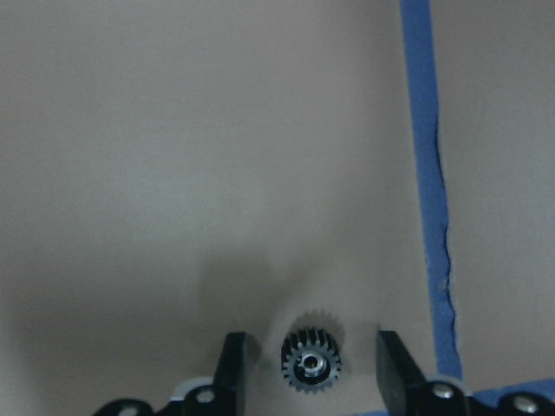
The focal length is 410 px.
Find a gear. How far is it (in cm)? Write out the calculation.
Location: (310, 361)
Edge pixels: (311, 328), (311, 391)
Apparent span = 391 - 328 = 63 px
True span ~ 2.6 cm
Depth = focal length * true span / apparent span = 410 * 2.6 / 63 = 16.9 cm
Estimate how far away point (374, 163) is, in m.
0.149
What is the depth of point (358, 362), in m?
0.167
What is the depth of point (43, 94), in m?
0.140
